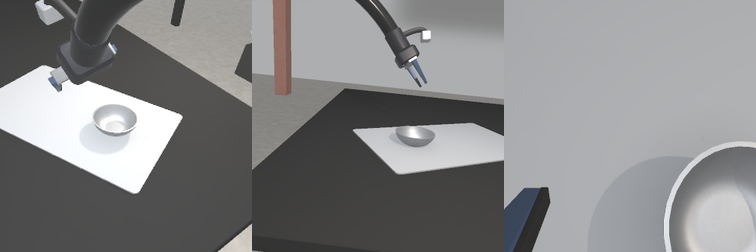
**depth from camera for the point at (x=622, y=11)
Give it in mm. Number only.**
265

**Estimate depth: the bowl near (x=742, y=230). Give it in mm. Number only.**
251

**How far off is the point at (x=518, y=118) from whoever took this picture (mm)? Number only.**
239

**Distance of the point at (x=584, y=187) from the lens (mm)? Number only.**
239

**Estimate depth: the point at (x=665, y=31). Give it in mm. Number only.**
269

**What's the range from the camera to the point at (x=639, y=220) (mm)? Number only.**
243

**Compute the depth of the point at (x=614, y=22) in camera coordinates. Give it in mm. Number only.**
263

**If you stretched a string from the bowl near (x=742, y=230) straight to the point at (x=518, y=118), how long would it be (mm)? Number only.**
151

